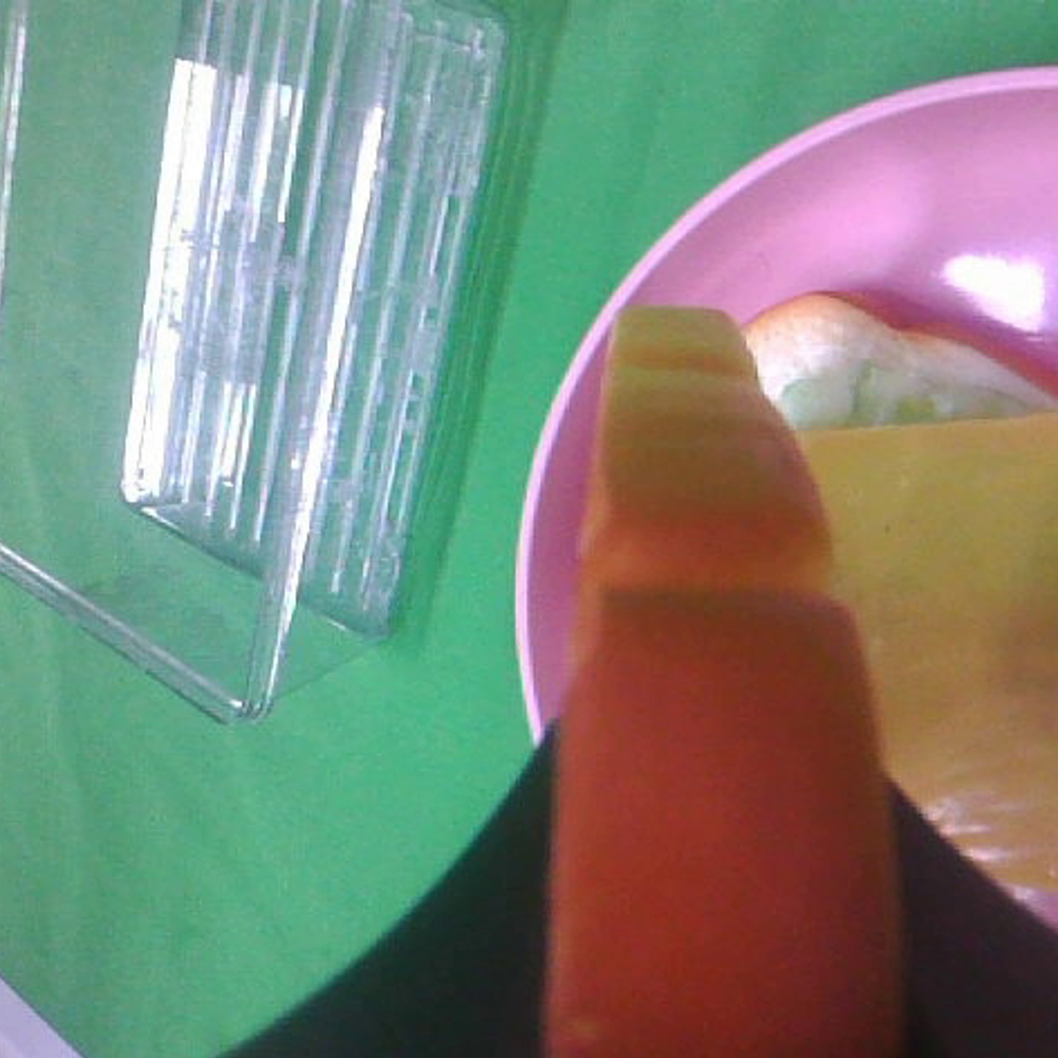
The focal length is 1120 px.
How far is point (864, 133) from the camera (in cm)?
20.6
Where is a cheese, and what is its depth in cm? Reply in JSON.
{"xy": [1023, 570], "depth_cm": 18.6}
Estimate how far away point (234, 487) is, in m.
0.34
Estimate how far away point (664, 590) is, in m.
0.07
